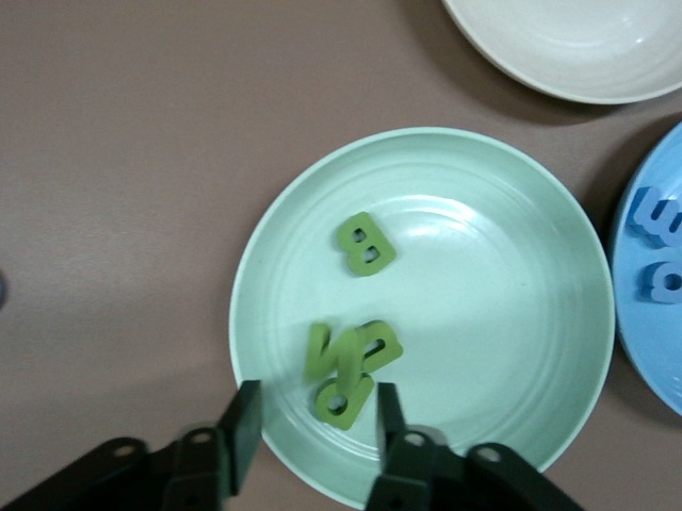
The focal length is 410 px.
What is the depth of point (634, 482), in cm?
25.1
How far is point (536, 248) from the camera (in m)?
0.227
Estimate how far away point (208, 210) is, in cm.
22.0
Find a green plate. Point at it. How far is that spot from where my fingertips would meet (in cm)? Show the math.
Where the fingertips would meet: at (318, 416), depth ≈ 16.4 cm
Green plate: at (493, 295), depth ≈ 23.3 cm
Ahead = object depth − fingertip depth = 23.3 − 16.4 = 6.9 cm
Right of the fingertips ≈ 9.5 cm
Down from the fingertips ≈ -4.2 cm
Total distance = √(ahead² + right² + down²) = √(6.9² + 9.5² + (-4.2)²) = 12.5 cm
